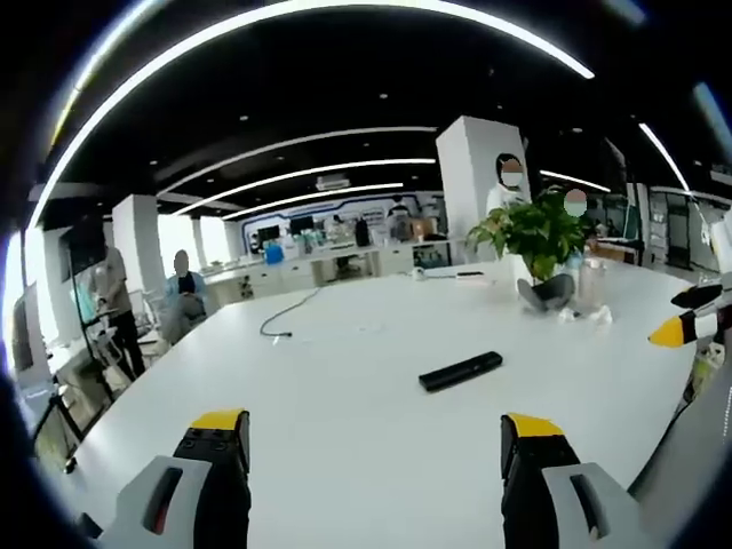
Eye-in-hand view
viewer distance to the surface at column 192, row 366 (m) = 0.47
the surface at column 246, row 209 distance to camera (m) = 4.65
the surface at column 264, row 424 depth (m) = 0.29
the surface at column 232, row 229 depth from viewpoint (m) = 4.73
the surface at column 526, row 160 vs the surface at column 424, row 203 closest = surface at column 526, row 160
